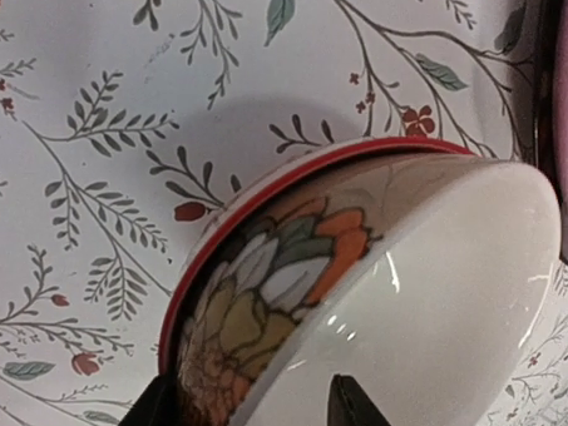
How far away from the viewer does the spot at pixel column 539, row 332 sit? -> ~256 mm
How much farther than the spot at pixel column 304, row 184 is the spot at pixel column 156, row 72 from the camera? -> ~41 mm
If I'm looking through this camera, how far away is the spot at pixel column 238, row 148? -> ~142 mm
